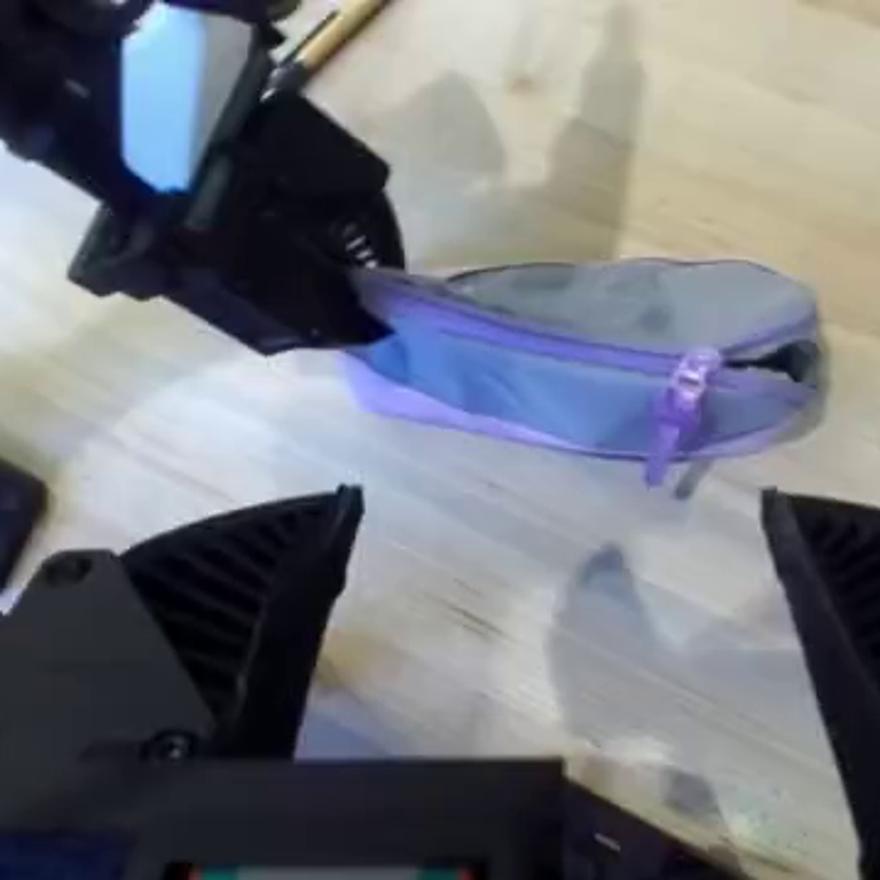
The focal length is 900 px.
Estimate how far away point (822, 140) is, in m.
0.42
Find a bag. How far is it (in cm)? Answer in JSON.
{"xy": [567, 346], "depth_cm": 34.4}
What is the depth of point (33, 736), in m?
0.11
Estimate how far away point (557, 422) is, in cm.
37.0
